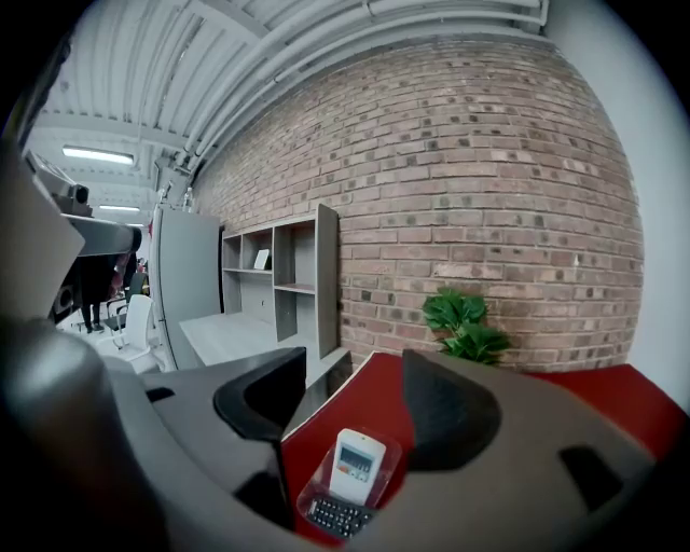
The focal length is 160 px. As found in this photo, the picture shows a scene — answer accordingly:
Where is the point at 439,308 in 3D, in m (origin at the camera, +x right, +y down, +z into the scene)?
(0.250, 0.105, 0.423)

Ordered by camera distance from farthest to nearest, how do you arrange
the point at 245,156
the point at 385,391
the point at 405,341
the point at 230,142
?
1. the point at 230,142
2. the point at 245,156
3. the point at 405,341
4. the point at 385,391

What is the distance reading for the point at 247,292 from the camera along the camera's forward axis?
1048 mm

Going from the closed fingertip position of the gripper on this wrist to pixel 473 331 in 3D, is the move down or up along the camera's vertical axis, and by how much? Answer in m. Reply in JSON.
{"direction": "down", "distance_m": 0.090}

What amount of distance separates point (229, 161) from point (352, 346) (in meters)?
2.087

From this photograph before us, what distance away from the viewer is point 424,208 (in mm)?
525

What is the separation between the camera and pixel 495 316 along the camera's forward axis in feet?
1.408

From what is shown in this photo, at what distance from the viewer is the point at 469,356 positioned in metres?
0.336

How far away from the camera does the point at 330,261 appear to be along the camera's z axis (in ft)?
2.148

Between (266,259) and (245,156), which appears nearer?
(266,259)

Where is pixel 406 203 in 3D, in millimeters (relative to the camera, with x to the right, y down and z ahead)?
(203, -254, 552)

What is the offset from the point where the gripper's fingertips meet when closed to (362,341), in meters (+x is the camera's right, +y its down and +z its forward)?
(0.055, 0.246, 0.562)

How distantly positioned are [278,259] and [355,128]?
726 millimetres

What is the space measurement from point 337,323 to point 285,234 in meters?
0.495

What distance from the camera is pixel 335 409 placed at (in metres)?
0.336

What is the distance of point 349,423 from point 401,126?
1011mm

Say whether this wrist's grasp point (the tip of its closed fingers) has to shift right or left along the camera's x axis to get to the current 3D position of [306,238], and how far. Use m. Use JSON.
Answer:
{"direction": "left", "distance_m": 0.211}

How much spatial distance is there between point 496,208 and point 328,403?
2.549ft

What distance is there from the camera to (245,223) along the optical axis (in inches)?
42.03

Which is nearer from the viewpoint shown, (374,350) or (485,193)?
(485,193)

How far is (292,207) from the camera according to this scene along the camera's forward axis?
2.694 ft

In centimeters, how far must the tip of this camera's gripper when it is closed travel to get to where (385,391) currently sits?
42.8

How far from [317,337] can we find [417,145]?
85.3 centimetres

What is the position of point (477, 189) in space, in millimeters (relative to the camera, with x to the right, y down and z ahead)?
(426, -283, 433)

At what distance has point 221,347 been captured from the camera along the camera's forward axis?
58.4 centimetres

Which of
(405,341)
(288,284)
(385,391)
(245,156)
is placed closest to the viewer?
(385,391)
